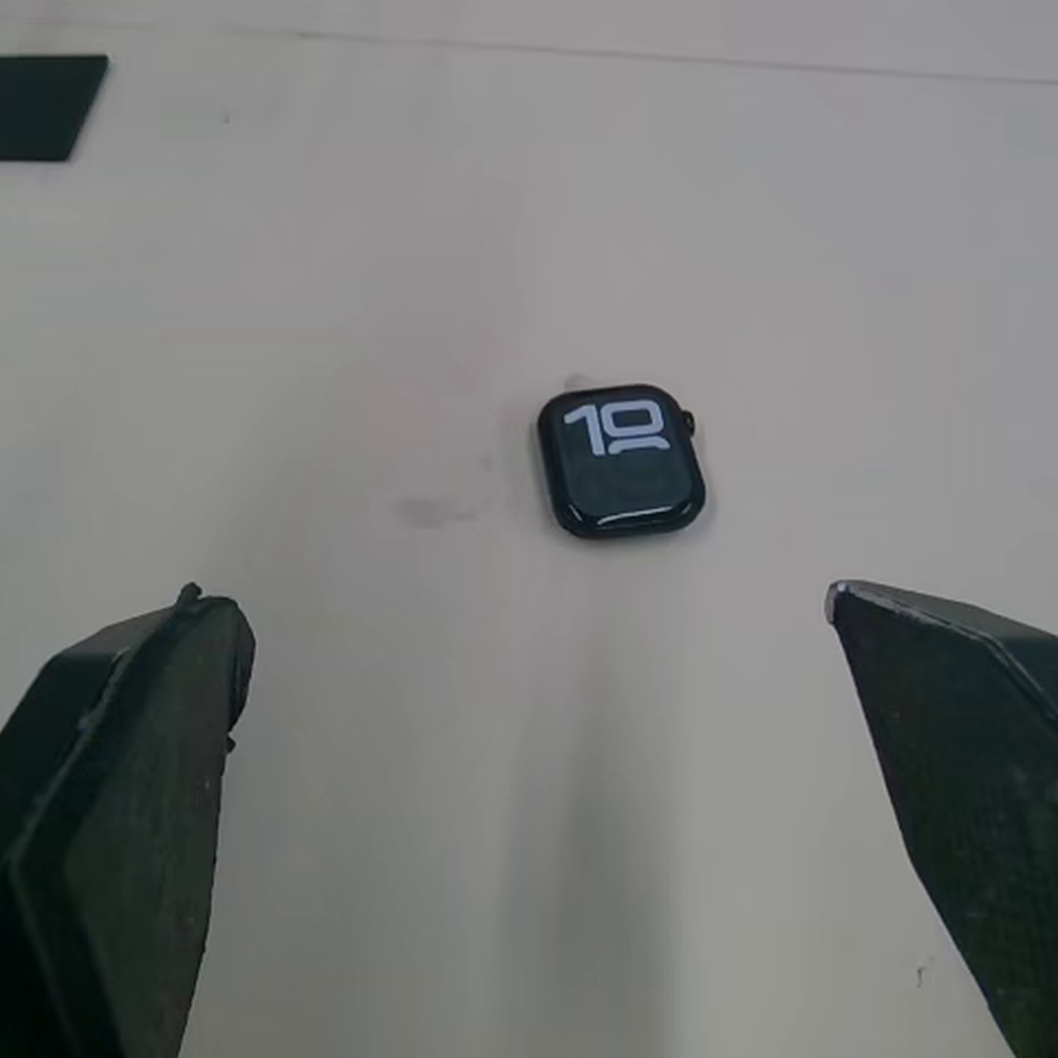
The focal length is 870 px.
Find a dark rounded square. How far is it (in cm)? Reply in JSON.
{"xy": [620, 452], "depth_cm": 20.3}
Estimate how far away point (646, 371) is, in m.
0.226
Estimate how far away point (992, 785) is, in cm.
7.1
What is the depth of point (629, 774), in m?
0.171
